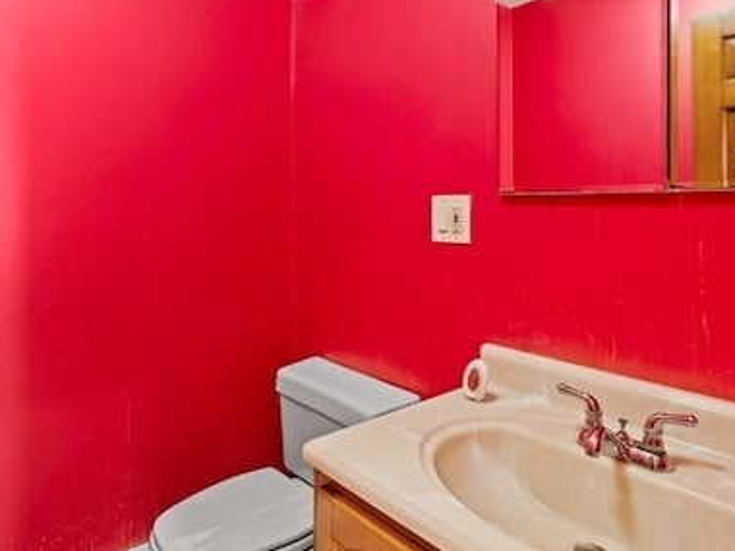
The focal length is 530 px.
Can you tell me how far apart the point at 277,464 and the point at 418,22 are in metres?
1.46

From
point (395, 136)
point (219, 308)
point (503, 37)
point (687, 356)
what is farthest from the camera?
point (219, 308)

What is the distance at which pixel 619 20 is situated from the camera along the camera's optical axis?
0.98 metres

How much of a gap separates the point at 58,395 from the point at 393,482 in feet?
3.28

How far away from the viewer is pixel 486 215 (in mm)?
1209

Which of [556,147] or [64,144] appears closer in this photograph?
[556,147]

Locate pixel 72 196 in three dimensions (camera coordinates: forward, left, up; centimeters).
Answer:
(133, 75, 21)

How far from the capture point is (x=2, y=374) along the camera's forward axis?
4.21 feet

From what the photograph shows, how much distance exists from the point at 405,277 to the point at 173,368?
2.40ft

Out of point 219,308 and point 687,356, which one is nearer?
point 687,356

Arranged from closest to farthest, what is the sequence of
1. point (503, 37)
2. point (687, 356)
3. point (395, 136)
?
point (687, 356) < point (503, 37) < point (395, 136)

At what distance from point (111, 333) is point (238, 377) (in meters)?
0.43

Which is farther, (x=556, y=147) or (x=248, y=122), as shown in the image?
(x=248, y=122)

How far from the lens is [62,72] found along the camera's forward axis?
50.2 inches

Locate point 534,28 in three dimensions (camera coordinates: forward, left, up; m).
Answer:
(1.10, -0.36, 0.54)

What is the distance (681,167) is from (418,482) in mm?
693

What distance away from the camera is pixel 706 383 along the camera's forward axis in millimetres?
938

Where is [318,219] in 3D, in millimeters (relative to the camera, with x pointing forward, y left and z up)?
(1672, 158, 185)

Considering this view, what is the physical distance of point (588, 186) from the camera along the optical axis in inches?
41.2

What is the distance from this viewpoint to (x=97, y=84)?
4.36 feet

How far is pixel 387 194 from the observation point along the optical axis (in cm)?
143

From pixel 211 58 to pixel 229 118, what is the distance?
0.18m

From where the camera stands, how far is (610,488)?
0.90 m
